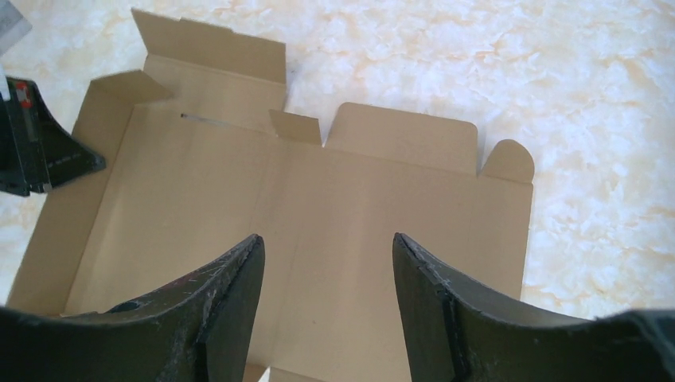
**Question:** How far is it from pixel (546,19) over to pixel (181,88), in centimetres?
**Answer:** About 47.4 centimetres.

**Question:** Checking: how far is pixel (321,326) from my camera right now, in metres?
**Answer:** About 0.371 metres.

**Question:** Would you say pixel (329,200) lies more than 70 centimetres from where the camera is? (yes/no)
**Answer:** No.

